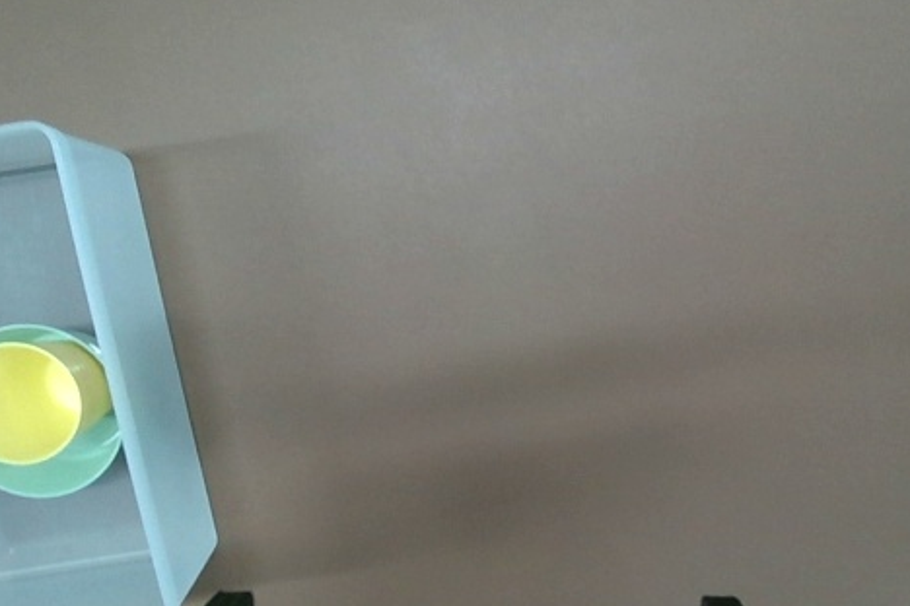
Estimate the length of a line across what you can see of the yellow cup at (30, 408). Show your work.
Physical span ≈ 7.7 cm
Endpoints: (30, 342), (30, 463)
Apparent span = 463 - 342 = 121 px
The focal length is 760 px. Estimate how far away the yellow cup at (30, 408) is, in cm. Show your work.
Distance from the camera = focal length · physical span / apparent span = 760 · 7.7 / 121 = 48.4 cm
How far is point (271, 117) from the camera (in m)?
0.524
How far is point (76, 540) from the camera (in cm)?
57.0
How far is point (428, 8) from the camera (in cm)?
51.5
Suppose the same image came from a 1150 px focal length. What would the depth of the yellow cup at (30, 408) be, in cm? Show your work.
Distance from the camera = focal length · physical span / apparent span = 1150 · 7.7 / 121 = 73.2 cm
